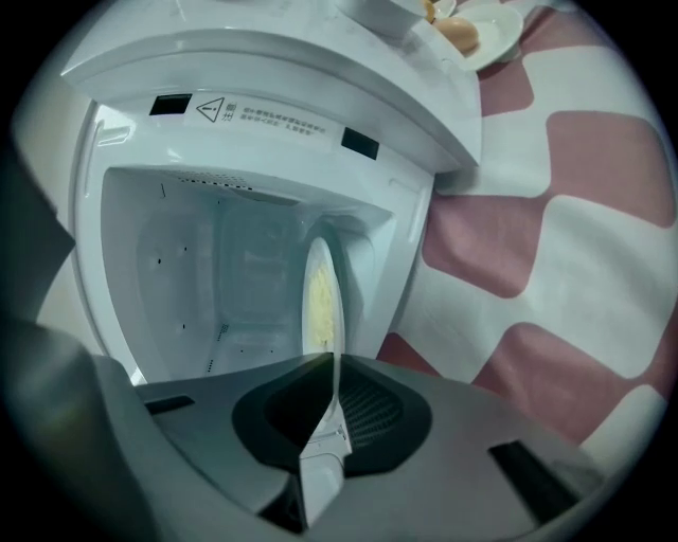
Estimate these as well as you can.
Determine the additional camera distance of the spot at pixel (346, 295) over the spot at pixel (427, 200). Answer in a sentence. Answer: The depth of the spot at pixel (346, 295) exceeds that of the spot at pixel (427, 200) by 0.045 m.
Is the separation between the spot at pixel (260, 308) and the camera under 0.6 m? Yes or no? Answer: Yes.
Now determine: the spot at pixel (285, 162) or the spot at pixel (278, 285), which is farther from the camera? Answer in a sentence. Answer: From the camera's viewpoint, the farther of the spot at pixel (285, 162) and the spot at pixel (278, 285) is the spot at pixel (278, 285).
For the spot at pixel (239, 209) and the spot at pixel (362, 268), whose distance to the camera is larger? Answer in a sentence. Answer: Of the spot at pixel (239, 209) and the spot at pixel (362, 268), the camera is farther from the spot at pixel (239, 209).
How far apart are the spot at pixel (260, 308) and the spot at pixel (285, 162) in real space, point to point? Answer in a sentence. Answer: The spot at pixel (285, 162) lies at a distance from the spot at pixel (260, 308) of about 0.343 m.
